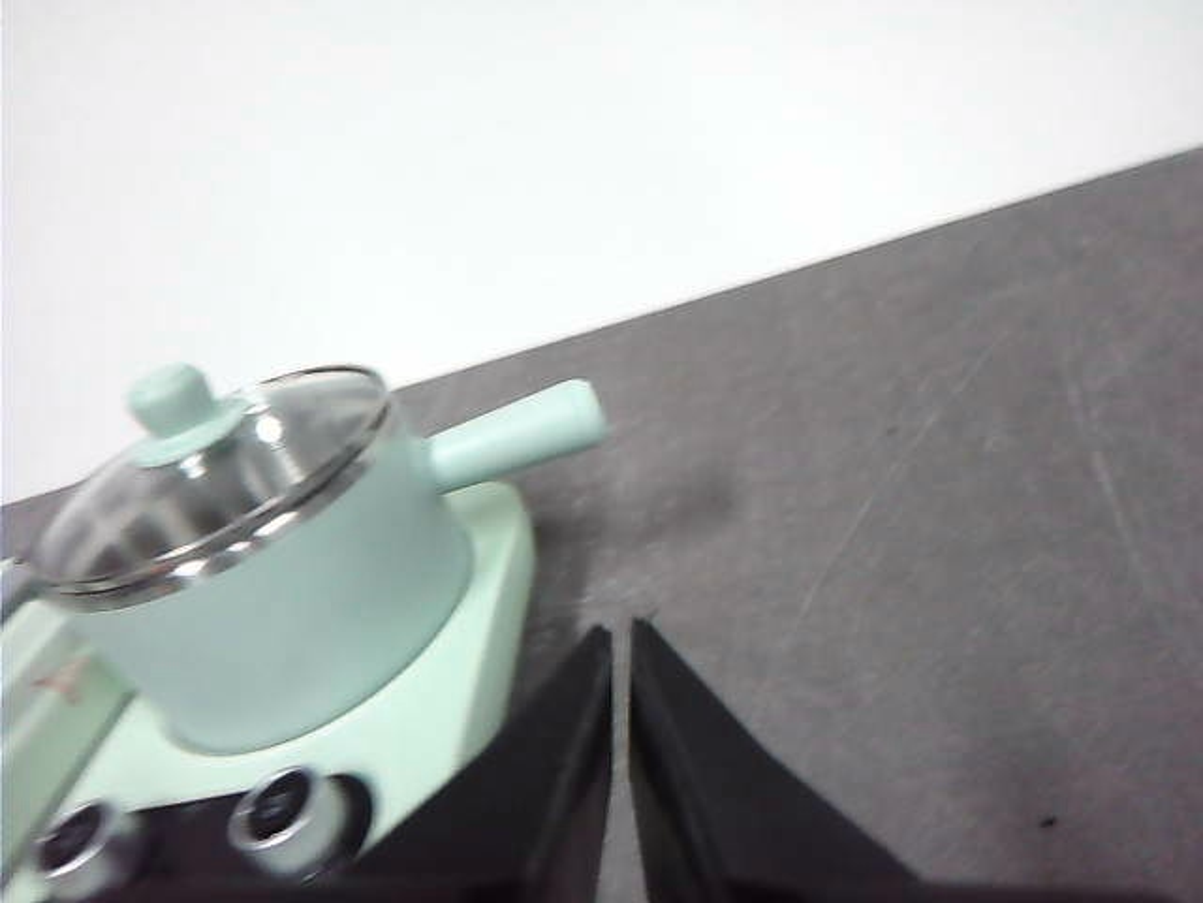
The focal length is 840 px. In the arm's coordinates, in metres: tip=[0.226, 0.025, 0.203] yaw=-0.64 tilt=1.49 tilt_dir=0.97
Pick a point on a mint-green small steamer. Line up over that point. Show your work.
Mint-green small steamer: at (282, 602)
Going straight down, the gripper lands: below the image
Error right in the image ≈ -0.157 m
Error up in the image ≈ 0.161 m
Image right, in the arm's axes = (cos(yaw), sin(yaw)) = (cos(-0.64), sin(-0.64)) = (0.802, -0.597)
Image up, in the arm's axes = (-sin(yaw), cos(yaw)) = (0.597, 0.802)
Move = error right × image right + error up × image up = -0.157 × (0.802, -0.597) + 0.161 × (0.597, 0.802) = (-0.030, 0.223) m
New position = tip + move = (0.226, 0.025) + (-0.030, 0.223) = (0.196, 0.248) m
Length of the move = √((-0.030)² + 0.223²) = 0.225 m
Already lined up (within 0.02 m)? 0.225 ≥ 0.02, so no
